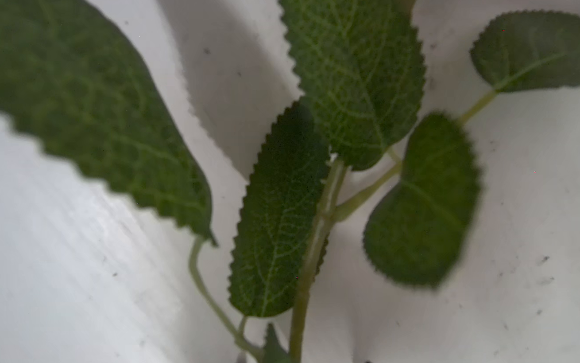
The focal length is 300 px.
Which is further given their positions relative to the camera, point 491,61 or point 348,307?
point 348,307

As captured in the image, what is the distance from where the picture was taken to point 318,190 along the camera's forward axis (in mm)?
78

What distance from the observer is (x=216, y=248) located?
0.284 feet

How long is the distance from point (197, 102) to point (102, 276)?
52 mm

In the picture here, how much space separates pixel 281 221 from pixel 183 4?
0.055 meters

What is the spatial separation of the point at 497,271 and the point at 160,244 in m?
0.108

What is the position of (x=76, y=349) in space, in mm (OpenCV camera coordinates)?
(-62, 46, 85)

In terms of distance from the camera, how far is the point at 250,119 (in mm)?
83

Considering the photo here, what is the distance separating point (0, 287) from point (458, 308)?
0.449 feet

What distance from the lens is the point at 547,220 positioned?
95mm

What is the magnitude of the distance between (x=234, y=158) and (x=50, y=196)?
48mm

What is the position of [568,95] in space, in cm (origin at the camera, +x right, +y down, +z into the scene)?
(8.5, -2.4, 9.0)

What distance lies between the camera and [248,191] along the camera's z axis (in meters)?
0.079

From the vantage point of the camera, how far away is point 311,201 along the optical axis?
7.8cm

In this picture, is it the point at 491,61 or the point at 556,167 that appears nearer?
the point at 491,61

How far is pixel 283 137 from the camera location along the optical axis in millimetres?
79

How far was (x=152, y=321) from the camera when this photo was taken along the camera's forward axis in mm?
87

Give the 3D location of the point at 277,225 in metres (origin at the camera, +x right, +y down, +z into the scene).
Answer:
(-0.003, 0.011, 0.078)

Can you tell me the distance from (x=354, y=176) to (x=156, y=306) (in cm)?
6.8

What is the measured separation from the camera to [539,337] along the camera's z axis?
102 mm

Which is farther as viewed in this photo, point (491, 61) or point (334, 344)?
point (334, 344)
